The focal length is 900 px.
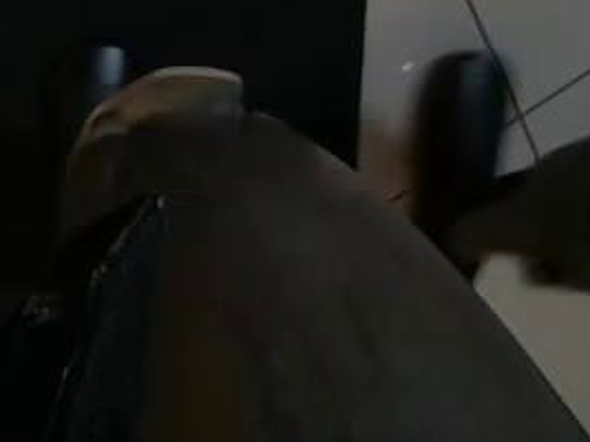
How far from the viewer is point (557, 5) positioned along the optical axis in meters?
0.686

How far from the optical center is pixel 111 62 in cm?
59.0

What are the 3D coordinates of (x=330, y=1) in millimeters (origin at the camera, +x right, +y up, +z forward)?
(26, 157, 629)

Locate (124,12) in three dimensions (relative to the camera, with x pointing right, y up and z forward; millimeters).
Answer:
(-112, 139, 588)

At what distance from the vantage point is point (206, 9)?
604 millimetres

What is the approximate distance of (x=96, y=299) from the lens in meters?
0.089

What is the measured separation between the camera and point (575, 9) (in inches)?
27.22

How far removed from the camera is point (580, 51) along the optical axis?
0.700m

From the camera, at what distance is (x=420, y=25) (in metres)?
0.657

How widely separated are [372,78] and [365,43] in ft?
0.087

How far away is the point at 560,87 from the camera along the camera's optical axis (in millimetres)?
700

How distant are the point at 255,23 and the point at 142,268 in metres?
0.529

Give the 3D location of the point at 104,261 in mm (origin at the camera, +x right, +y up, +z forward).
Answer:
(-20, -4, 96)

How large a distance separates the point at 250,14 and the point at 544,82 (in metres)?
0.243

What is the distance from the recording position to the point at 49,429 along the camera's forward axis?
0.249 feet
